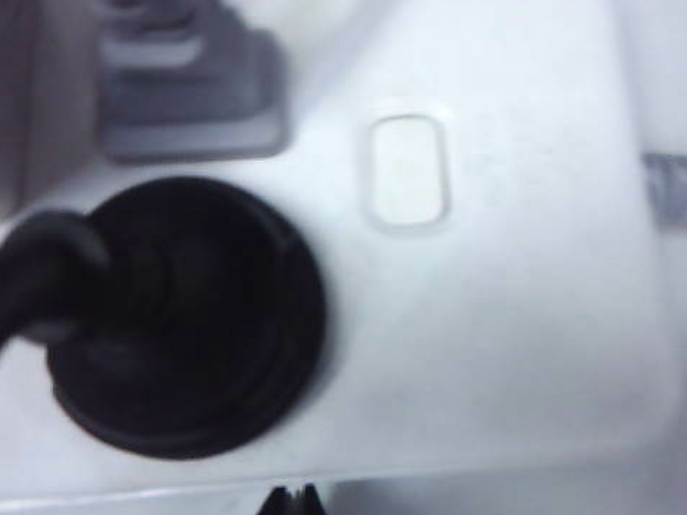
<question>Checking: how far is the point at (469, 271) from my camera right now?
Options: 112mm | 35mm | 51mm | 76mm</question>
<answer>112mm</answer>
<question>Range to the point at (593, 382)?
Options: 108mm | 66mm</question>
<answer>108mm</answer>
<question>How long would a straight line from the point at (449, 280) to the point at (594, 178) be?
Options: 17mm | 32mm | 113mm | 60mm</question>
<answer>32mm</answer>
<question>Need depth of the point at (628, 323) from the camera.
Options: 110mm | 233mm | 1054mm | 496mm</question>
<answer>110mm</answer>
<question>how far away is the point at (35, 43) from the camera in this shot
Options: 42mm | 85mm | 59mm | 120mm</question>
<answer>120mm</answer>
